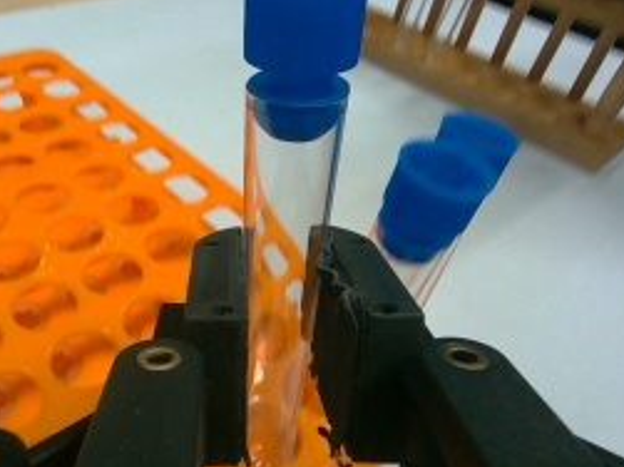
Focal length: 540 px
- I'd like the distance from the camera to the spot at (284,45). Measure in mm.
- 62 millimeters
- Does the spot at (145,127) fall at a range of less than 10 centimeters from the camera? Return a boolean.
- false
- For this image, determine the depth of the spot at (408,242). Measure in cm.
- 8.6 centimeters
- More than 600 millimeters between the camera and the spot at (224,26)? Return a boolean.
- false
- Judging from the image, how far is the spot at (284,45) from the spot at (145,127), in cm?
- 17.5 centimeters
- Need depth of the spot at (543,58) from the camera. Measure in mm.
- 412 millimeters
